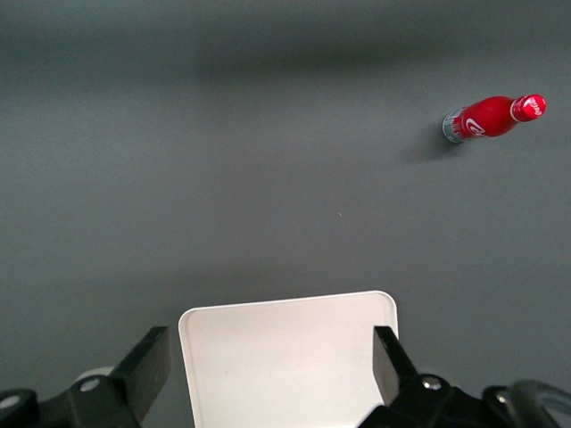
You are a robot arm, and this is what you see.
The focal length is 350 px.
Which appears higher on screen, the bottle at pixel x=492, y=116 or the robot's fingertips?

The bottle at pixel x=492, y=116.

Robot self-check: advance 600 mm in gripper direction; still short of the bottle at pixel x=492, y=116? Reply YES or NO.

NO.

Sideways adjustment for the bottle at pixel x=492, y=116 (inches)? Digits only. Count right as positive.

10.3

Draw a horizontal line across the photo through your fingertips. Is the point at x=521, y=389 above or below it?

Below.

